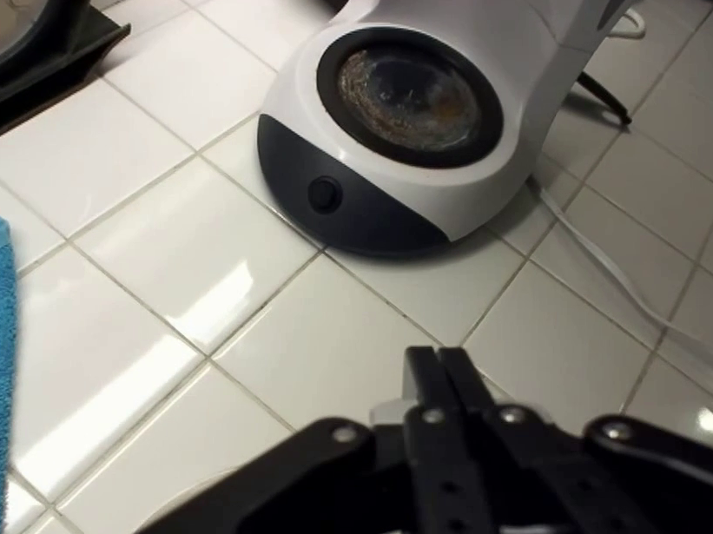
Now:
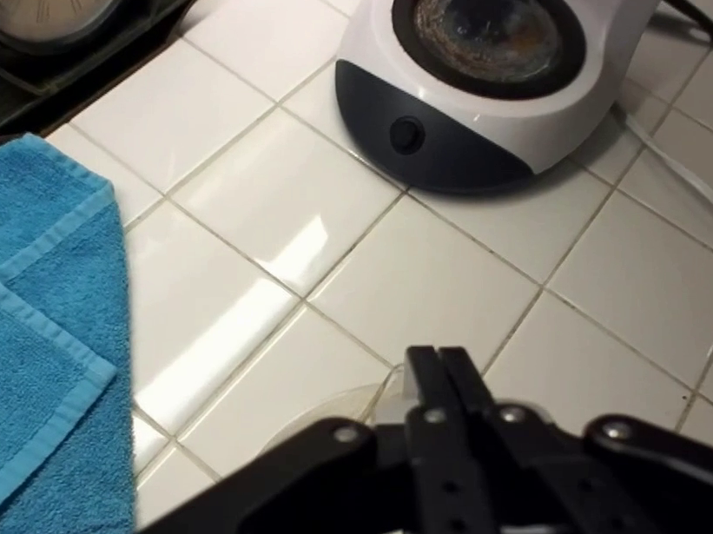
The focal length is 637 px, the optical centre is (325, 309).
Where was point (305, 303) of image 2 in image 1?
[209, 362]
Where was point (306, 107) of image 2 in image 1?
[227, 158]
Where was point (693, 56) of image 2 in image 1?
[604, 137]
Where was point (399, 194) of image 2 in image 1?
[315, 252]
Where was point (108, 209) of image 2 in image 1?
[1, 252]
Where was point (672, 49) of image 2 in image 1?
[585, 128]
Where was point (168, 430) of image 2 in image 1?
[47, 496]
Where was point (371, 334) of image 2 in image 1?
[276, 397]
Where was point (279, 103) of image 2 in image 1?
[198, 152]
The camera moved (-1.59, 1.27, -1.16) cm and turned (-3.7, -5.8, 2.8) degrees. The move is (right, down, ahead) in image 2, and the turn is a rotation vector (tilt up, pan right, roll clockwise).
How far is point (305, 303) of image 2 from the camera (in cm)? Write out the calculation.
Match in image 1: (209, 362)
Lens distortion: small
With the camera's turn undone = (209, 362) rotated by (3.7, 5.8, -2.8) degrees = (277, 324)
Disparity in x = 277 − 305 = -28 px
Pixels from centre = 277 − 325 = -48 px
Depth = (focal length × move right − pixels from centre × move ahead) ÷ disparity = (637 × (-1.59) − (-48) × (-1.16)) ÷ (-28) = (-1012.83 − 55.68) ÷ (-28) = -1068.51 ÷ (-28) = 38.2 cm
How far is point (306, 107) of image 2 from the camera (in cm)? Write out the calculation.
Match in image 1: (227, 158)
Lens distortion: small
With the camera's turn undone = (227, 158) rotated by (3.7, 5.8, -2.8) degrees = (283, 119)
Disparity in x = 283 − 306 = -23 px
Pixels from centre = 283 − 325 = -42 px
Depth = (focal length × move right − pixels from centre × move ahead) ÷ disparity = (637 × (-1.59) − (-42) × (-1.16)) ÷ (-23) = (-1012.83 − 48.72) ÷ (-23) = -1061.55 ÷ (-23) = 46.2 cm
